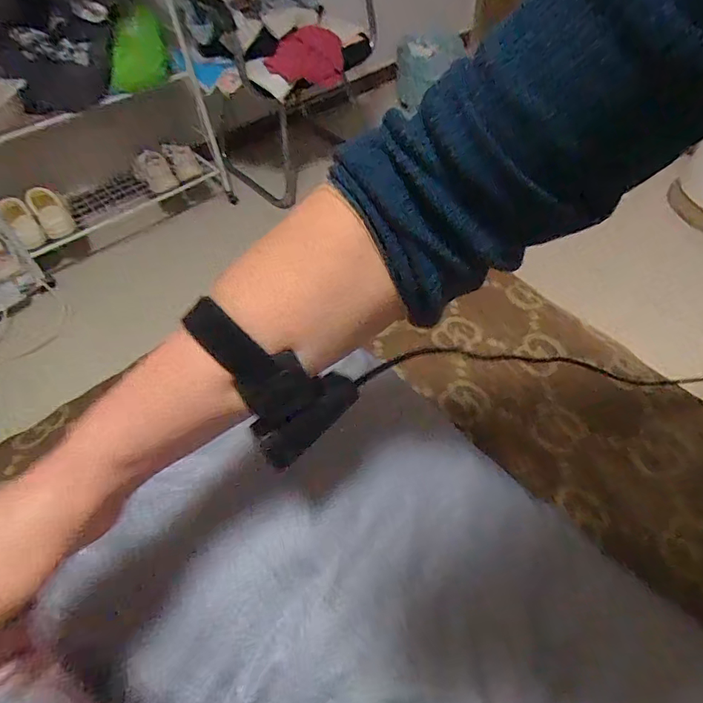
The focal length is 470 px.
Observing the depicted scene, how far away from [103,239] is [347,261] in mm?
1599

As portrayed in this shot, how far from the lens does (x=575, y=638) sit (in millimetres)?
414

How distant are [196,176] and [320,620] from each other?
1.619 metres

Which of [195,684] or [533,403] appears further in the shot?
[533,403]

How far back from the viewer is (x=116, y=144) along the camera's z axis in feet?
4.905

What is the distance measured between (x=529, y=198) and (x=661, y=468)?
1.699ft

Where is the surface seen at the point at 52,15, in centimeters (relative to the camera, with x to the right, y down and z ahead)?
(-69.0, -77.6, 105.7)

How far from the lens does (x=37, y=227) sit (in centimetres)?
142.3

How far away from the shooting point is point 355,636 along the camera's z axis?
380 millimetres

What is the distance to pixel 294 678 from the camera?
368 millimetres

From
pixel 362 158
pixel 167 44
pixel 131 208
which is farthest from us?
pixel 131 208

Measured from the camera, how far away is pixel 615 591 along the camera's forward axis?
1.496 ft

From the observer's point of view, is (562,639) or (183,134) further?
(183,134)

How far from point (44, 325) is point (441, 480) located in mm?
1408

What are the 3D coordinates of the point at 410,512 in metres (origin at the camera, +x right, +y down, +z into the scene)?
(0.053, 0.145, 0.431)

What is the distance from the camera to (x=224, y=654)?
0.369 m

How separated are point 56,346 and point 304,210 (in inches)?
56.76

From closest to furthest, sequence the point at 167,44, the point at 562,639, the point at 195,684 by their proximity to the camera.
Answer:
1. the point at 195,684
2. the point at 562,639
3. the point at 167,44

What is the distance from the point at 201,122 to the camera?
5.252ft

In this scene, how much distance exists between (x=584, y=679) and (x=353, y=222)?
1.359 ft

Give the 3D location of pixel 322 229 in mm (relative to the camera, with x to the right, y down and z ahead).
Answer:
(-14, -61, 234)

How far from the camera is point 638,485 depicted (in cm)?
56.1
